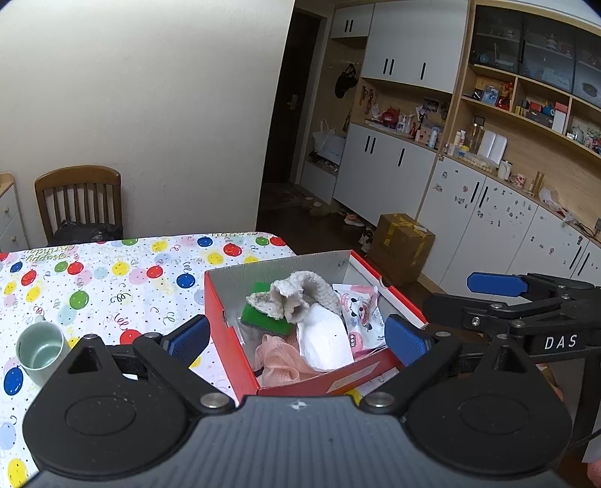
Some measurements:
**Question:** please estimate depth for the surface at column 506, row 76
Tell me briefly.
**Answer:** 1.21 m from the camera.

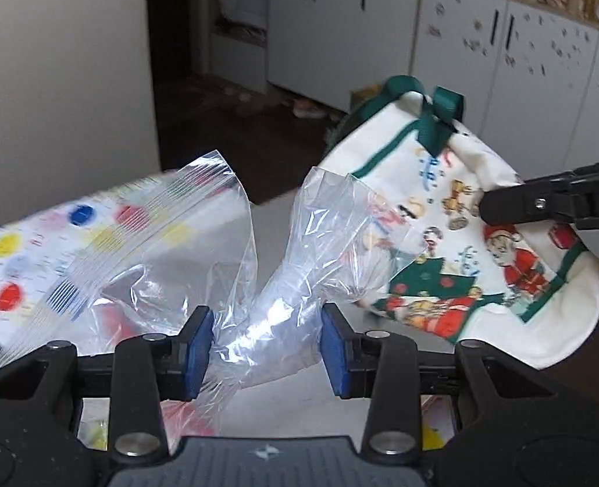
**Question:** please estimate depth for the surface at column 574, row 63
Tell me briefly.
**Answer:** 1.33 m from the camera.

